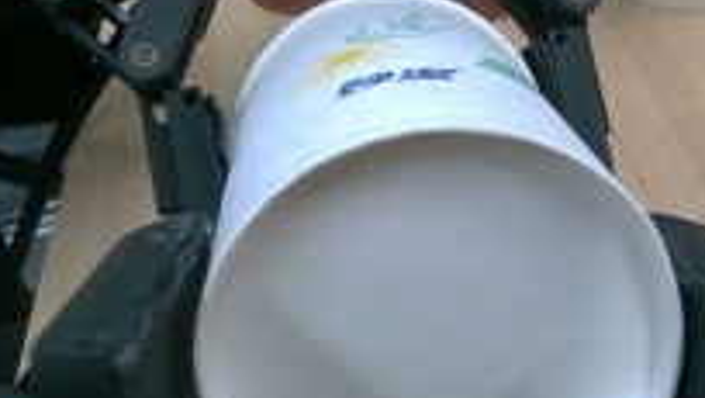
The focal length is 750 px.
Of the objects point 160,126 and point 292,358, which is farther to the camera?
point 160,126

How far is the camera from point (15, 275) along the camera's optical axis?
1.428 feet

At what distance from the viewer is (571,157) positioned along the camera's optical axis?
0.074 meters

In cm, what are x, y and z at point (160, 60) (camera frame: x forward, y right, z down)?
(14.5, -3.7, -2.6)

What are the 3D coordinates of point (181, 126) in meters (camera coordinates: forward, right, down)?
(0.144, -0.032, -0.014)

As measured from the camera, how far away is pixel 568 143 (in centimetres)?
7.7

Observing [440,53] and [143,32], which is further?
[143,32]

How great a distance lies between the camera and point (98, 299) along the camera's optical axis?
0.255 feet

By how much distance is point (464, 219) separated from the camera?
0.076 meters

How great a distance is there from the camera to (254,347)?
0.080 meters

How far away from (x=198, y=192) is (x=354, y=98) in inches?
2.61

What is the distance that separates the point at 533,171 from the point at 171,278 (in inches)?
1.59

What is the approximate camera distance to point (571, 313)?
0.260 feet

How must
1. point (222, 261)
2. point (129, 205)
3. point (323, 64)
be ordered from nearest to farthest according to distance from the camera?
point (222, 261)
point (323, 64)
point (129, 205)

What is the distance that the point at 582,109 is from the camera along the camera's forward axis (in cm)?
15.1

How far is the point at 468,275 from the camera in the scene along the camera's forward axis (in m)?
0.078

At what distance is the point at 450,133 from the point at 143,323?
0.115ft

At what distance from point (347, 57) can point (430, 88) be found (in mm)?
18

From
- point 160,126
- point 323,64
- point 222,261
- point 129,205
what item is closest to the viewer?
point 222,261

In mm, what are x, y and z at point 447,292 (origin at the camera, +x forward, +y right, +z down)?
(78, 10, 10)

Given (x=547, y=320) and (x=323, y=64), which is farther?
(x=323, y=64)

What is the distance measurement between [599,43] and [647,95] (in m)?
0.044
